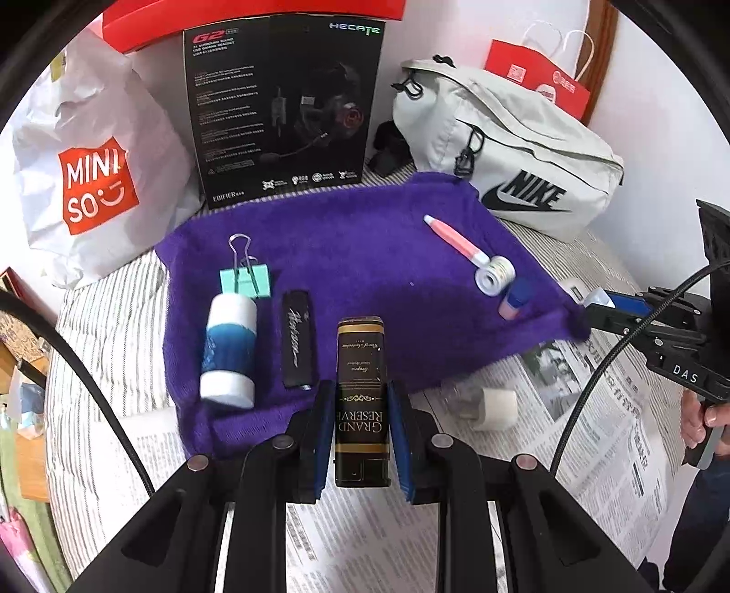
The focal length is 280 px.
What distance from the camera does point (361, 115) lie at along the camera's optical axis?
0.893 feet

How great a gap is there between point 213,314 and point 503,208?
363 mm

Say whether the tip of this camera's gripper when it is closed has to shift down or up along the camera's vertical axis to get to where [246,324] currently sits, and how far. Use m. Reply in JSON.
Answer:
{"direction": "up", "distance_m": 0.030}

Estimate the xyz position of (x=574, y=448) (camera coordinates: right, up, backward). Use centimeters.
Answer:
(18.6, -11.4, -17.1)

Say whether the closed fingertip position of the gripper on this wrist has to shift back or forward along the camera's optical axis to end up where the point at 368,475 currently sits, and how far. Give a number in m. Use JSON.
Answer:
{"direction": "back", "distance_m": 0.026}

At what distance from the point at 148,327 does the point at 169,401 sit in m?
0.079

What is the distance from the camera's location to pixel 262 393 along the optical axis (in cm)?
17.7

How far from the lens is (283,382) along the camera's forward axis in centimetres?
17.7

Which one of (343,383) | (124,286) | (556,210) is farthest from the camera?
(556,210)

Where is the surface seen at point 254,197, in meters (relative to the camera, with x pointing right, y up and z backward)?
(-0.134, 0.151, -0.313)

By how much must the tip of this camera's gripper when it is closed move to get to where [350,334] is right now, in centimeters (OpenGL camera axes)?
(-0.5, 2.7, -0.1)

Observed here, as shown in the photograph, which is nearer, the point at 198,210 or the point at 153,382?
the point at 153,382

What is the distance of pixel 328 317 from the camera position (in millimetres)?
221

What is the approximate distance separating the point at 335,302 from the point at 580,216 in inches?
14.98

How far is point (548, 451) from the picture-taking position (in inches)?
6.74

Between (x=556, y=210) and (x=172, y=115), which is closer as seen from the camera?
(x=172, y=115)

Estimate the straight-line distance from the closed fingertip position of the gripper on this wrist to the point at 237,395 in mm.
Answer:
74

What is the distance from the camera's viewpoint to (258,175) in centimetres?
29.1

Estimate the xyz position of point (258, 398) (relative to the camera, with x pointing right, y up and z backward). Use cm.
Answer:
(-6.9, -5.5, -17.5)

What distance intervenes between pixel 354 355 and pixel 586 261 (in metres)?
0.438

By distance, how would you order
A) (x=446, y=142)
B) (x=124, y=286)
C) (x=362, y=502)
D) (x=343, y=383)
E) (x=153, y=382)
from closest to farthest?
(x=343, y=383), (x=362, y=502), (x=153, y=382), (x=124, y=286), (x=446, y=142)

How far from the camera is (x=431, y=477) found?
0.224 feet

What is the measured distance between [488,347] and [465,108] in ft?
0.891

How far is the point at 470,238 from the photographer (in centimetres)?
30.4

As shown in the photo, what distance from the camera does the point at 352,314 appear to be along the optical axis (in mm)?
225

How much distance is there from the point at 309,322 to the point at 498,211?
11.87 inches

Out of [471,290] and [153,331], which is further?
[471,290]
